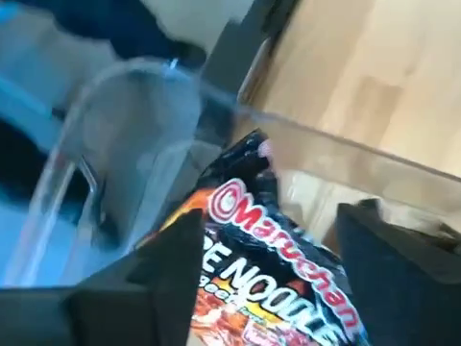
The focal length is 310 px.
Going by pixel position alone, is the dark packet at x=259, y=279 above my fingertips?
no
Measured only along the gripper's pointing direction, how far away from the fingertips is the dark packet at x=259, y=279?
approx. 0.024 m
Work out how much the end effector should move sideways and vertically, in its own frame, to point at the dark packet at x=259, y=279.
right: 0.001 m, then down: 0.042 m
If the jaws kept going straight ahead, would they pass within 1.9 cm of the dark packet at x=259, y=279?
no
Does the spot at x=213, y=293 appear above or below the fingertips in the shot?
below
